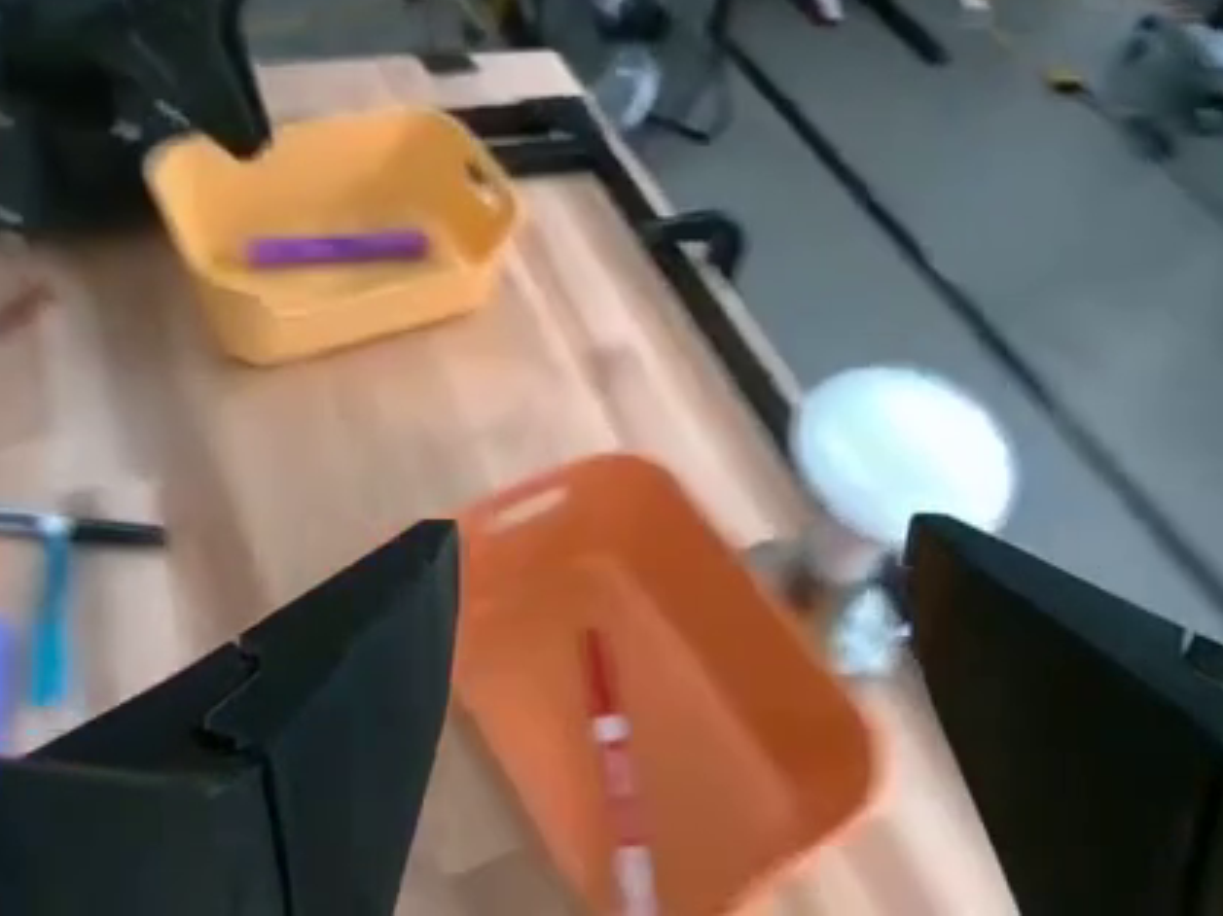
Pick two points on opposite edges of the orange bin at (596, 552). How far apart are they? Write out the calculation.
Physical size ~ 14.7 cm
Opposite edges: (508, 777), (767, 596)
Apparent size = sqrt((767 - 508)**2 + (777 - 596)**2) = 316 px
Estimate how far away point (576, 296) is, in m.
0.678
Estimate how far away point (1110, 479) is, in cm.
190.1
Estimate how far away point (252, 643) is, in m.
0.075
